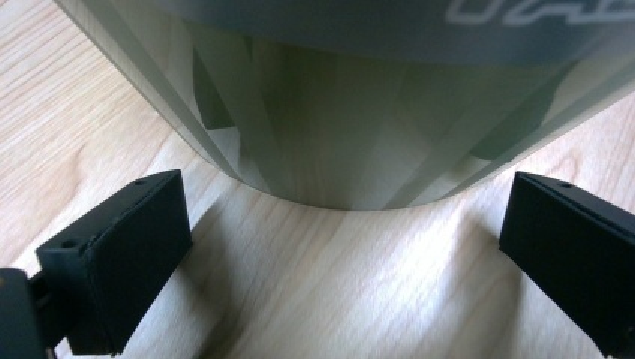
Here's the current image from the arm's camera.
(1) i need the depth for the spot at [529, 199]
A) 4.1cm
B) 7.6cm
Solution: B
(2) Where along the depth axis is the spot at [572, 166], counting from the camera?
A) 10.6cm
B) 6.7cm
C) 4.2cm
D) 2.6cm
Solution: A
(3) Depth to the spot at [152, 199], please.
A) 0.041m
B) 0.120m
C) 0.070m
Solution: C
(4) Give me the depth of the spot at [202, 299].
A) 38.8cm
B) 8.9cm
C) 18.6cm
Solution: B
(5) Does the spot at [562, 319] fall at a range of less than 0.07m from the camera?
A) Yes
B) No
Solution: B
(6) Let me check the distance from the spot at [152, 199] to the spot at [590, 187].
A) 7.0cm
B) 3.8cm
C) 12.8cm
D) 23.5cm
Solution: C
